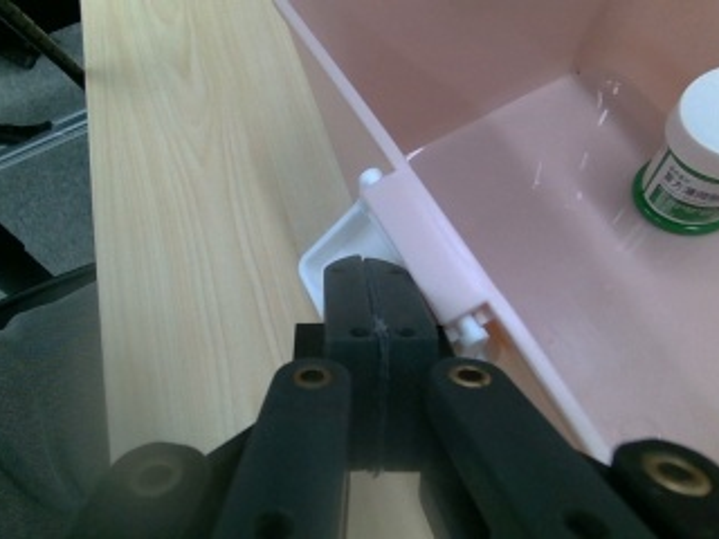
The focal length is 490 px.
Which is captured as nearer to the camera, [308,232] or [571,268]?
[571,268]

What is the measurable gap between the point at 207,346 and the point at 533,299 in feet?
0.487

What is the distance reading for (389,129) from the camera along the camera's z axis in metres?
0.237

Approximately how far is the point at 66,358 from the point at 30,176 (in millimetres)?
1156

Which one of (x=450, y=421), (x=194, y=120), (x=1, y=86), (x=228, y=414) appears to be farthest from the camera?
(x=1, y=86)

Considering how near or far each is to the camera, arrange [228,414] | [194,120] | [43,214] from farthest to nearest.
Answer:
[43,214] → [194,120] → [228,414]

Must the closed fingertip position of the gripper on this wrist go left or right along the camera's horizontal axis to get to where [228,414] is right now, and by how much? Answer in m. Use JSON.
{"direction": "left", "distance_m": 0.058}

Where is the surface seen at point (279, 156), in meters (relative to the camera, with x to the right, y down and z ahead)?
(-0.045, -0.063, 0.269)

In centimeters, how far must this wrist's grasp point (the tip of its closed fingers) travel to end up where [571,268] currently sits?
13.7

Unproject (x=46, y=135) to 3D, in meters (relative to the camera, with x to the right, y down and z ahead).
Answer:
(-0.847, -0.362, 1.248)

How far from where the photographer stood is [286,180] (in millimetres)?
261

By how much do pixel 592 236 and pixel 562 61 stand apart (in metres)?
0.093

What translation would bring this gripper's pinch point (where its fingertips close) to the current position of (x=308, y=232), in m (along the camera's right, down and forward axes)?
(-0.026, -0.025, 0.133)

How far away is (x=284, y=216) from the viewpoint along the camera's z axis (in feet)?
0.827

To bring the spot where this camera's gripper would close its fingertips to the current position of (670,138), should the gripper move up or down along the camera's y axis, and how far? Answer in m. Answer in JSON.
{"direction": "up", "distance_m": 0.053}

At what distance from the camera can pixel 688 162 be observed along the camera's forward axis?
17.7 centimetres

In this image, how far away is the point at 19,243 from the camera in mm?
439

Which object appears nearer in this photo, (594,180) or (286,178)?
(594,180)

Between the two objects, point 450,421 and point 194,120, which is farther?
point 194,120

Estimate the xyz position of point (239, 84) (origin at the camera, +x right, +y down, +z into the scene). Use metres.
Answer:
(-0.075, -0.115, 0.298)

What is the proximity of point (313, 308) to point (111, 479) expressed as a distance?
174mm

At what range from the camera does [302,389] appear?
0.226 ft

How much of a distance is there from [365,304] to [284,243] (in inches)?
6.37

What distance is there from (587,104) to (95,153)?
0.924 ft

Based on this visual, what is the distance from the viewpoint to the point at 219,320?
23.4cm

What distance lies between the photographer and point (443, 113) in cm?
24.3

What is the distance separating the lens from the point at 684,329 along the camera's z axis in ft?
0.655
